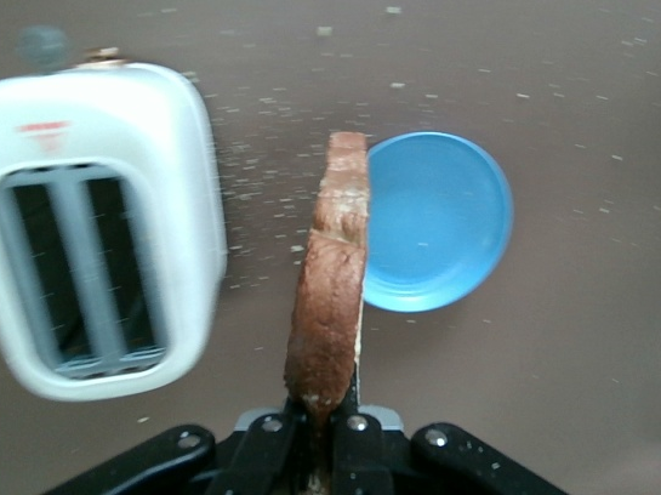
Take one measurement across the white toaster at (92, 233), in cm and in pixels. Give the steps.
Physical size ≈ 21.7 cm
Opposite edges: (70, 70), (114, 395)
Size in pixels = √((114 − 70)² + (395 − 70)²) = 328 px
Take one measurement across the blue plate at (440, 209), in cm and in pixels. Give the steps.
Physical size ≈ 19.0 cm
Opposite edges: (436, 307), (442, 134)
Size in pixels = √((442 − 436)² + (307 − 134)²) = 173 px
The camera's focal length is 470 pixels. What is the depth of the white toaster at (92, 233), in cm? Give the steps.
Distance from the camera = focal length × physical size / size in pixels = 470 × 21.7 / 328 = 31.1 cm
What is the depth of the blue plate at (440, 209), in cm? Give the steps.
Distance from the camera = focal length × physical size / size in pixels = 470 × 19.0 / 173 = 51.6 cm
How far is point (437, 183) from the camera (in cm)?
49.5
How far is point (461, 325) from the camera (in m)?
0.565
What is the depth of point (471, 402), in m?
0.605
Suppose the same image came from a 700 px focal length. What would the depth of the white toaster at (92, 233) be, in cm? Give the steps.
Distance from the camera = focal length × physical size / size in pixels = 700 × 21.7 / 328 = 46.3 cm
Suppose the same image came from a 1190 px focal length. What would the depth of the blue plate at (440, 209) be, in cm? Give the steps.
Distance from the camera = focal length × physical size / size in pixels = 1190 × 19.0 / 173 = 130.7 cm
